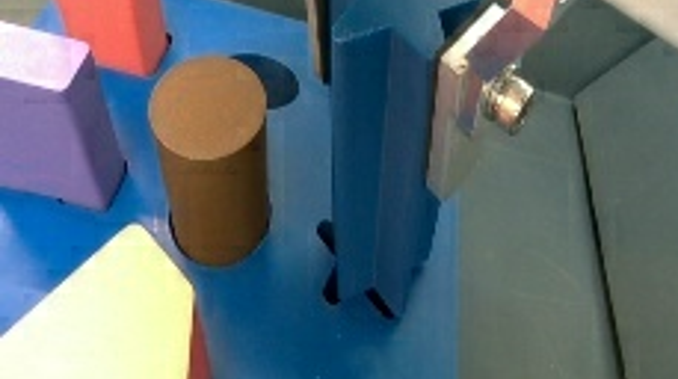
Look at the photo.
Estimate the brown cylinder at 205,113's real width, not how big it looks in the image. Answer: 1.4 in.
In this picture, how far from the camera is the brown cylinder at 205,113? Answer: 6.4 in.
